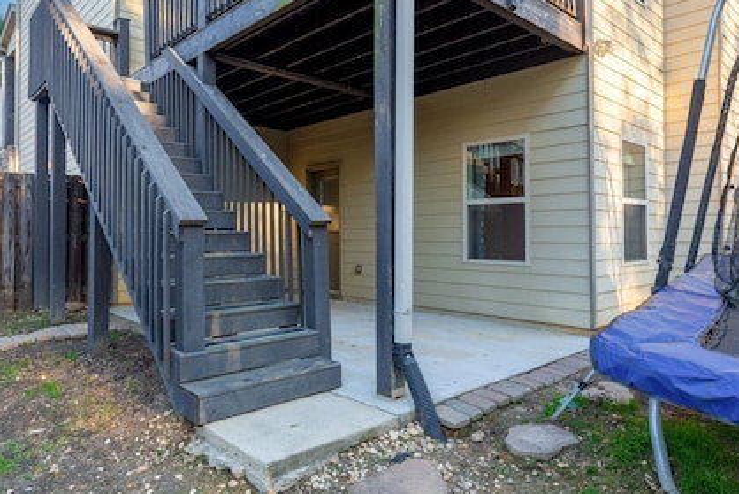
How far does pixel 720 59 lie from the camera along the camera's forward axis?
6.04 m

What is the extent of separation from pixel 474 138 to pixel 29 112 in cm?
848

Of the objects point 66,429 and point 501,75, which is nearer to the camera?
point 66,429

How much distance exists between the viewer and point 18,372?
348cm

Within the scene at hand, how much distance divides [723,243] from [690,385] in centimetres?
290

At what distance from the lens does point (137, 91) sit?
5.05 m

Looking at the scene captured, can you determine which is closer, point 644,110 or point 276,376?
point 276,376

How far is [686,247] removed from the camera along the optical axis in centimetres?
617

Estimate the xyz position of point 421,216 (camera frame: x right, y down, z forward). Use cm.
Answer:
(60, -37, 607)

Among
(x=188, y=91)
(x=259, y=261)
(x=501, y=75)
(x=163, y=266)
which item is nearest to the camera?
(x=163, y=266)

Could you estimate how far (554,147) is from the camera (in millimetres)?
4988

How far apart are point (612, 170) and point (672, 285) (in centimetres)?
202

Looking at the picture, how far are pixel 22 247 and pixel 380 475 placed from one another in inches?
204

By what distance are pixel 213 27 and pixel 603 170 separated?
3872 mm

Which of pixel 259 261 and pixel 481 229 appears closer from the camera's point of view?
pixel 259 261

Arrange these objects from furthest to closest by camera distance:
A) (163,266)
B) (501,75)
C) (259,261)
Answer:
(501,75), (259,261), (163,266)

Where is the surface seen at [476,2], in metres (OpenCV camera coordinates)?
(0.76, -1.76, 3.66)

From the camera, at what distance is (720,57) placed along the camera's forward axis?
6047 mm

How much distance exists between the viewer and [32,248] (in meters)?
5.51

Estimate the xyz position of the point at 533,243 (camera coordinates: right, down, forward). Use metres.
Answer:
(1.59, -0.04, 5.13)

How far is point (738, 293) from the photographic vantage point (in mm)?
3239

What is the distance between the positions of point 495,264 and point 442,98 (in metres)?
2.00

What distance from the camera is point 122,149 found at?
10.4 ft
